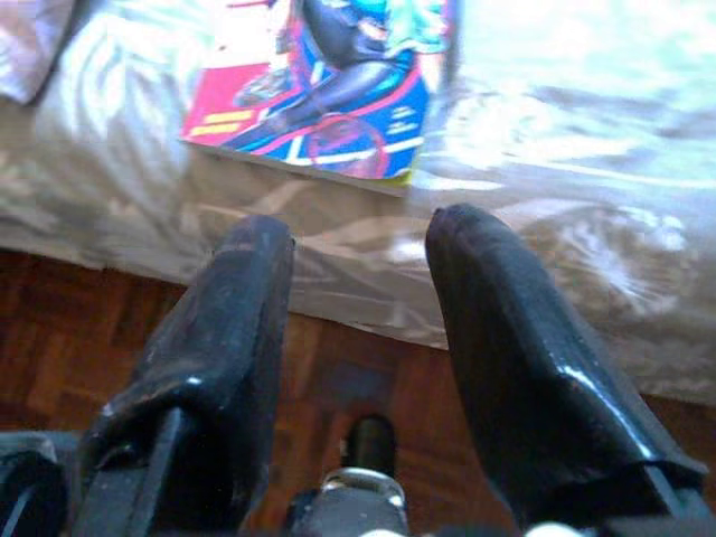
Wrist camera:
How far is pixel (31,311) from me, looking through this camera? Round it. 79 cm
Say which is nearer to the lens: pixel (597,74) or pixel (437,510). pixel (597,74)
Distance from camera to pixel (688,267): does it exceed 37 cm? Yes or no? no
Tell me the distance from the viewpoint to pixel (412,161). Round it. 25 cm
